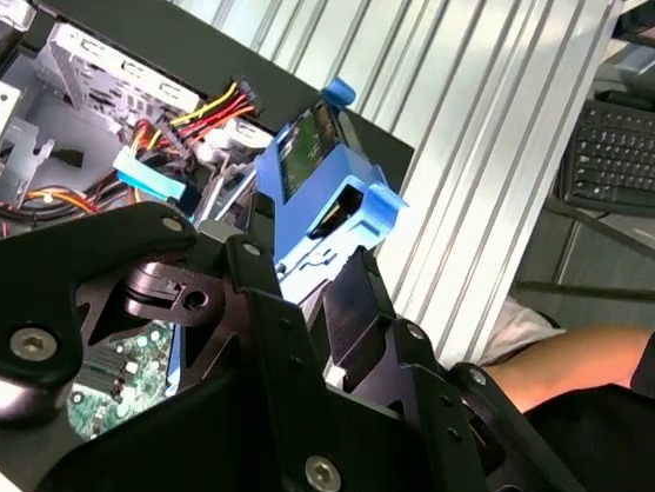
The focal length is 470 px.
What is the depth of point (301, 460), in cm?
6.5
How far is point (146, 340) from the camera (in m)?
0.41
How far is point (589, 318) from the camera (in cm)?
137.4
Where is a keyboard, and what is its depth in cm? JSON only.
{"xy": [615, 160], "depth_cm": 67.2}
